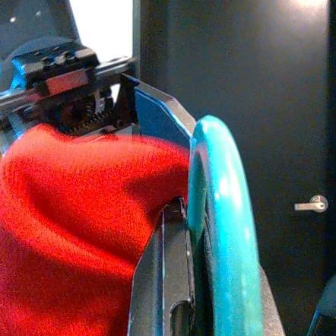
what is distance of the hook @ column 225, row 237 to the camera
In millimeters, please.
56 mm.
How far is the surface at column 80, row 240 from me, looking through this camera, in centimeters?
9.9 cm.
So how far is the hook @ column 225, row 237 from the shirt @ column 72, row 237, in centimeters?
6.1 cm.
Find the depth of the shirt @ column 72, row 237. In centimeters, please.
10.0 cm.
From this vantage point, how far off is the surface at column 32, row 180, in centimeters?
9.6 cm.
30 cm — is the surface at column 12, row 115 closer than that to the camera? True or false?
True.
